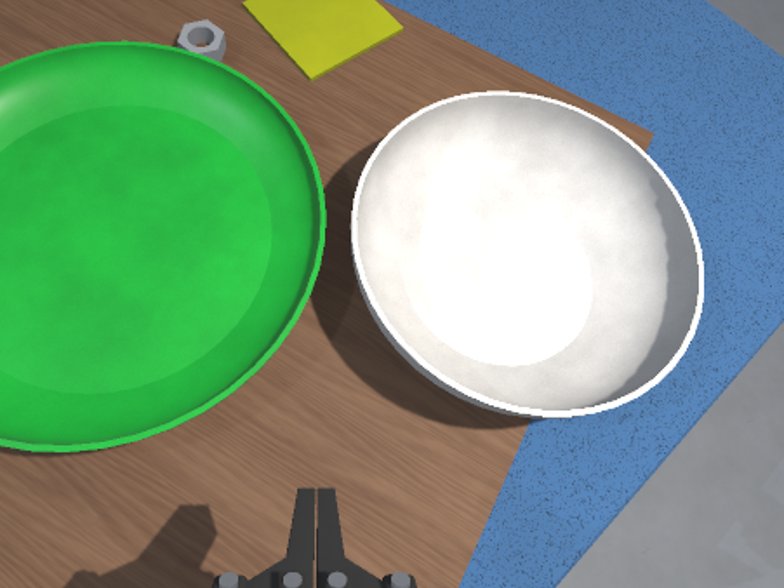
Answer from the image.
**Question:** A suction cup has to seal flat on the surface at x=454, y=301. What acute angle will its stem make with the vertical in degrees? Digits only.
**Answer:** 0

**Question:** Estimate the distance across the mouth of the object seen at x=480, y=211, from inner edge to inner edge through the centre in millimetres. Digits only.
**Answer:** 166

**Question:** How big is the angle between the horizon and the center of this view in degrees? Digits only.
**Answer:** 68

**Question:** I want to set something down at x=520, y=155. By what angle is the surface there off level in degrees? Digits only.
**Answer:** 45

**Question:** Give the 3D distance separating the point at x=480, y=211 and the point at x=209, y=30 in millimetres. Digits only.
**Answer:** 203

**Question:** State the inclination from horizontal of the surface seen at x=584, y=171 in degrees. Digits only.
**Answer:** 53

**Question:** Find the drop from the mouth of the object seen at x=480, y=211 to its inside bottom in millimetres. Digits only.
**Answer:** 46

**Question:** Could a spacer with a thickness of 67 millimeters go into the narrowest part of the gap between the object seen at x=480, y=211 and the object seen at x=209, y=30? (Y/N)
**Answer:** Y

